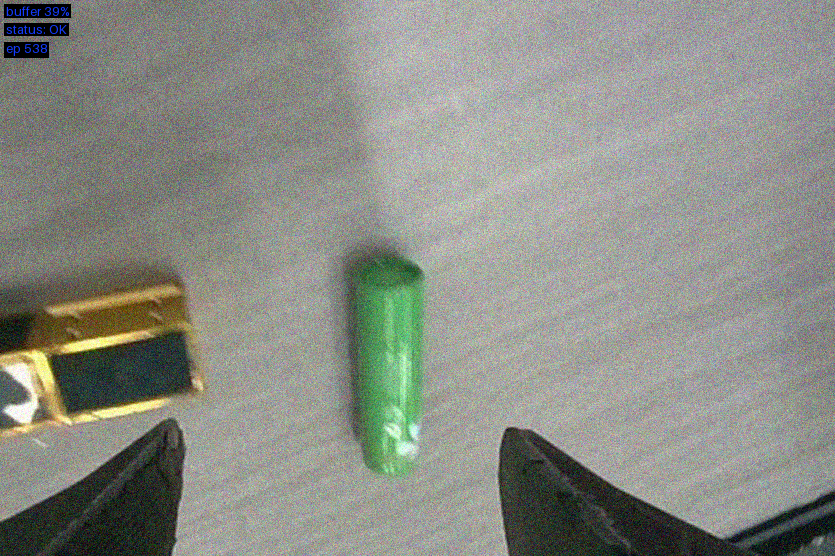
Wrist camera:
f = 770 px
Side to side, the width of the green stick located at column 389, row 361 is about 1.9 cm.
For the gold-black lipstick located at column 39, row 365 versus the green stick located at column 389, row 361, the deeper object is the green stick.
